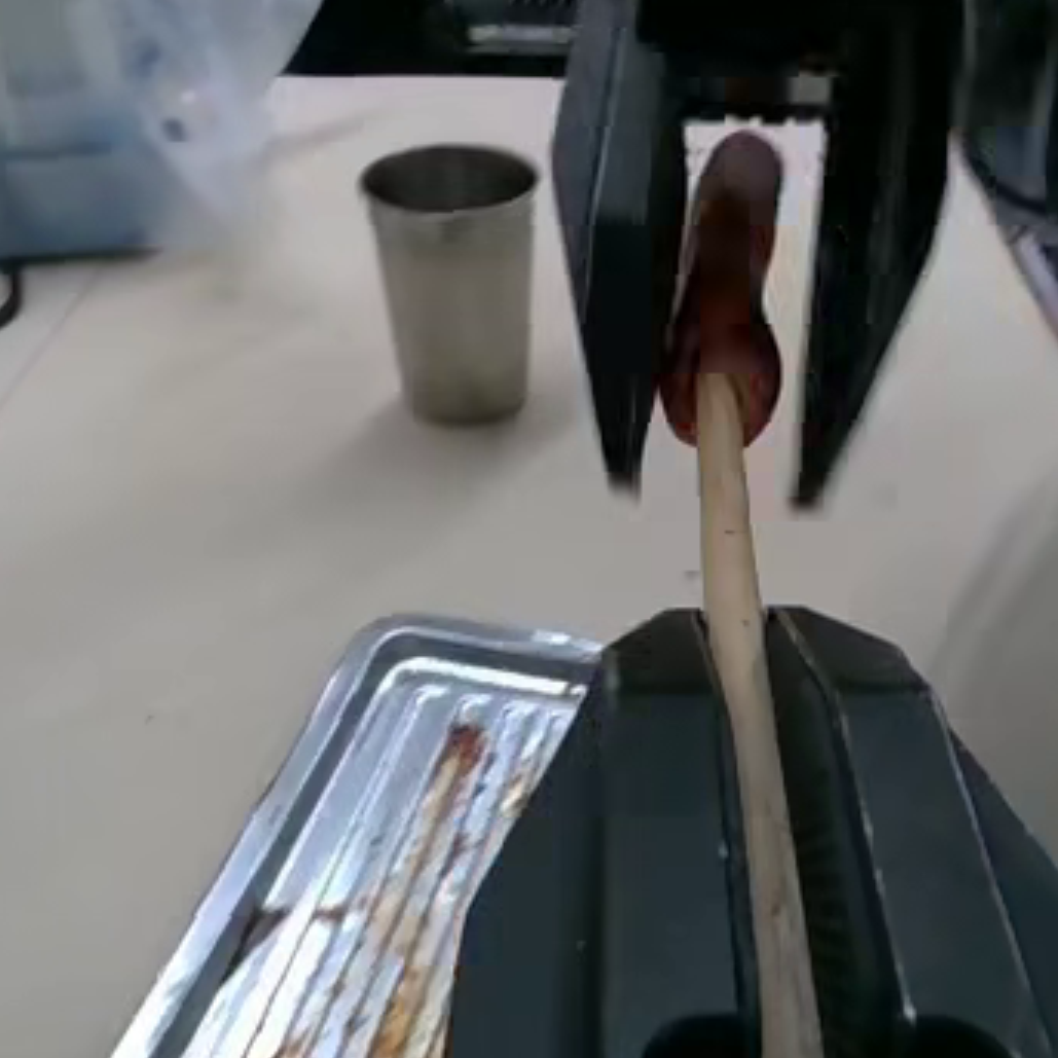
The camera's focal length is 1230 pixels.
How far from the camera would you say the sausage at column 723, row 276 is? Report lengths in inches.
about 5.6in

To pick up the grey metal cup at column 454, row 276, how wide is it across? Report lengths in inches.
about 2.0in

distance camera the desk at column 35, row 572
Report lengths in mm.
about 377mm

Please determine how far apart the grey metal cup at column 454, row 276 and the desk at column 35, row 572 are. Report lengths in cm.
about 16.3cm

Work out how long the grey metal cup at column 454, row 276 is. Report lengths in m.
about 0.098m

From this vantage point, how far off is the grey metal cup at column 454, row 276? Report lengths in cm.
about 40.5cm

